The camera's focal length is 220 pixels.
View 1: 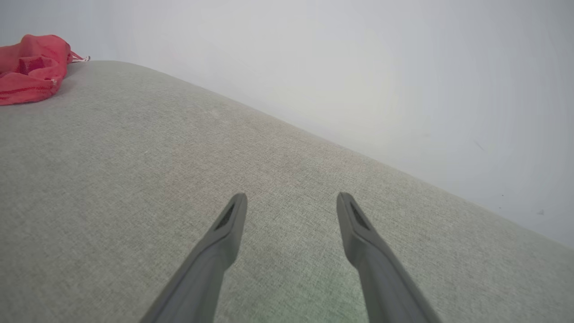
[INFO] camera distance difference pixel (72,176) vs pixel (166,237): 2.7 cm.
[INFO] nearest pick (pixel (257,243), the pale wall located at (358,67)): Pixel (257,243).
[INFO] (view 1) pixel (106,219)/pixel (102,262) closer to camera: Pixel (102,262).
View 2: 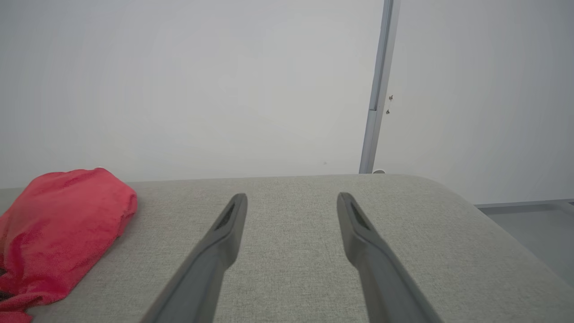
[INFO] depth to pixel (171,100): 51.8 cm.
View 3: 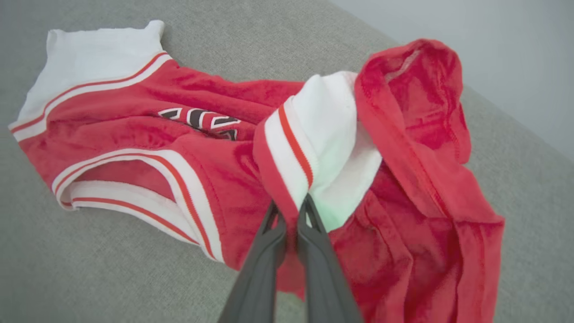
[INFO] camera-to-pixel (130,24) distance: 27.3 cm.
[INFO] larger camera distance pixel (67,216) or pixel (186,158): Pixel (67,216).
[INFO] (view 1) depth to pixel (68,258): 12.5 cm.
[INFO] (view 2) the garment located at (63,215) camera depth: 23.0 cm.
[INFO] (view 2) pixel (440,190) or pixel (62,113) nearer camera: Pixel (440,190).
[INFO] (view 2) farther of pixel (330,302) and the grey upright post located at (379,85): The grey upright post located at (379,85).
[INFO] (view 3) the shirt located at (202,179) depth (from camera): 15.1 cm.
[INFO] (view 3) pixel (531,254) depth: 17.4 cm.
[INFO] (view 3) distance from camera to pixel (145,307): 17.6 cm.
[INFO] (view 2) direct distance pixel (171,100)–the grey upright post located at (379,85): 52.6 cm.
